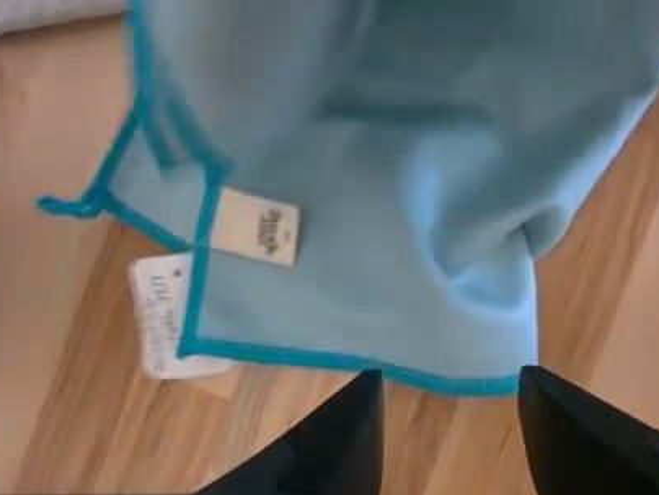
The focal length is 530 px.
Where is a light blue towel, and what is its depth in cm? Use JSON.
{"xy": [411, 182], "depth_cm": 19.6}
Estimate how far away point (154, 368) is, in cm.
22.2
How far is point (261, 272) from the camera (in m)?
0.22
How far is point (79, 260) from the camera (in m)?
0.23
